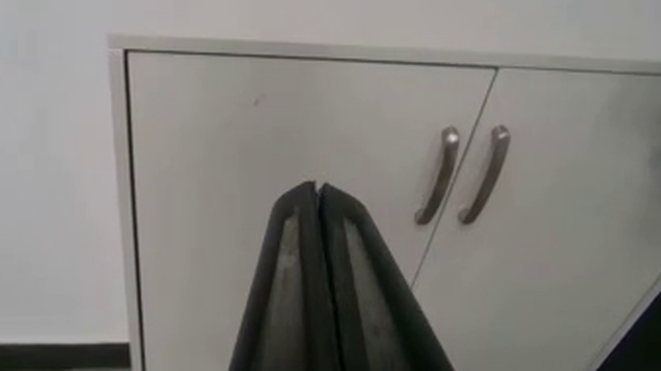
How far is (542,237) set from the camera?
0.585m

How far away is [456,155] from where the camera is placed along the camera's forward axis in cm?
48.8

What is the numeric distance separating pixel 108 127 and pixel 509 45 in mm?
492

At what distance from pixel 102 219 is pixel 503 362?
21.41 inches

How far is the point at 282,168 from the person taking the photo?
1.537ft

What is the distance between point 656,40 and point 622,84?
51 mm

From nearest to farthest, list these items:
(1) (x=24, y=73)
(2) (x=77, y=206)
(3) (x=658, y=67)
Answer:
(3) (x=658, y=67) < (1) (x=24, y=73) < (2) (x=77, y=206)

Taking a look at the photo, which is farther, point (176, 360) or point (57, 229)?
point (57, 229)

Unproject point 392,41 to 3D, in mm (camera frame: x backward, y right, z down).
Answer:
(-430, 38, -93)

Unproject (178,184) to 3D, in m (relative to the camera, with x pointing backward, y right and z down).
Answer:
(-0.454, -0.110, -0.001)

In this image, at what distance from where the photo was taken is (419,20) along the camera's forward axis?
0.465 metres

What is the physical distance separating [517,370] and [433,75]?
1.422 feet

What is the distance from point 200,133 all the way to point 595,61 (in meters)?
0.279

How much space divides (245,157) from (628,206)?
343mm

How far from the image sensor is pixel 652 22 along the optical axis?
53.3cm

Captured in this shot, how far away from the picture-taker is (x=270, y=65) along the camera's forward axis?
0.410 m

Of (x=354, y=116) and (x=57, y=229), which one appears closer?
(x=354, y=116)

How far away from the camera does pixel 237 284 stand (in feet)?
1.775

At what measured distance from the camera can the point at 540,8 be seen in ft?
1.706

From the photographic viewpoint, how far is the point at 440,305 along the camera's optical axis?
62.8 cm

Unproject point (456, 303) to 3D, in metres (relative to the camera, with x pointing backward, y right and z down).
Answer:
(-0.631, 0.121, 0.116)

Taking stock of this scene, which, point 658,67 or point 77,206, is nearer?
point 658,67

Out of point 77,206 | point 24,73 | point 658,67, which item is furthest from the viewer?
point 77,206
